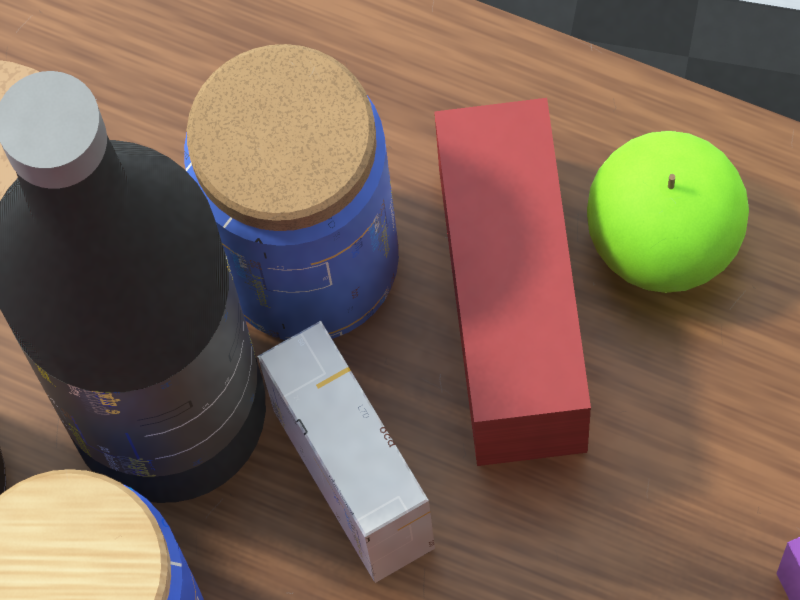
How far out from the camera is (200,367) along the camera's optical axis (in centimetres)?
100.4

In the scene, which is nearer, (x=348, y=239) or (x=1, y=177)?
(x=348, y=239)

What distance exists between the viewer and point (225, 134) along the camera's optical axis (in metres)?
1.028

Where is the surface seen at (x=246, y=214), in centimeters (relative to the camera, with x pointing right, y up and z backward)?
(-5.2, 2.9, -102.0)

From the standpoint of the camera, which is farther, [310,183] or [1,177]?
[1,177]

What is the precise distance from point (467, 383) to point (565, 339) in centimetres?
5.3

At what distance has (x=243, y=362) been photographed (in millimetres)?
1060

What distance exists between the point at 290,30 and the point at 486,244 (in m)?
0.151

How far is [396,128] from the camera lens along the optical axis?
1.176 meters

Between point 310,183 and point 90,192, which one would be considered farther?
point 310,183

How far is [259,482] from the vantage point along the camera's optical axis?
1.133 m

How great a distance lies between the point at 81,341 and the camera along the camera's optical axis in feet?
3.113

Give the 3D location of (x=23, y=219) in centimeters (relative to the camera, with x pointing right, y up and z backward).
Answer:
(-11.7, 2.5, -92.4)

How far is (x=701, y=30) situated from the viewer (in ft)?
3.892

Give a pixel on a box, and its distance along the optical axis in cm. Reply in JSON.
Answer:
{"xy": [348, 451], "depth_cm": 105.8}

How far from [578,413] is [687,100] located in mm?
161

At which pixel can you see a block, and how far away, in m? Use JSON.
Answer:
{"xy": [513, 282], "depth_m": 1.089}

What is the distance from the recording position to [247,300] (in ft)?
3.654
